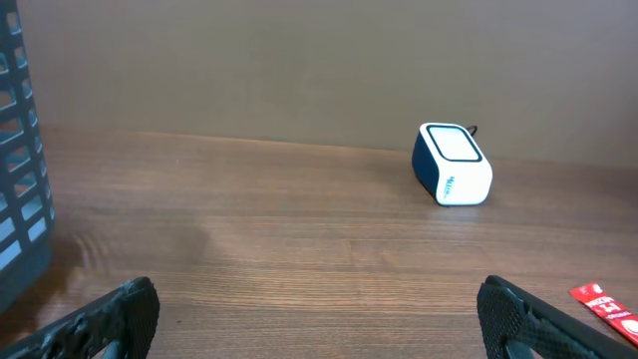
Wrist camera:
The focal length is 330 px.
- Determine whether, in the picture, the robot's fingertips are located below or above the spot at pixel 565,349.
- In the picture, the robot's fingertips are above the spot at pixel 565,349.
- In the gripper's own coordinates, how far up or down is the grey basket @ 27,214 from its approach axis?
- Go 0.067m down.
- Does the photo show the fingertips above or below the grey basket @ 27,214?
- The fingertips appear below the grey basket @ 27,214 in the photo.
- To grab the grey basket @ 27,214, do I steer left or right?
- Left, I think.
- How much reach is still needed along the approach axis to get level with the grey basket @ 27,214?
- Approximately 0.149m.
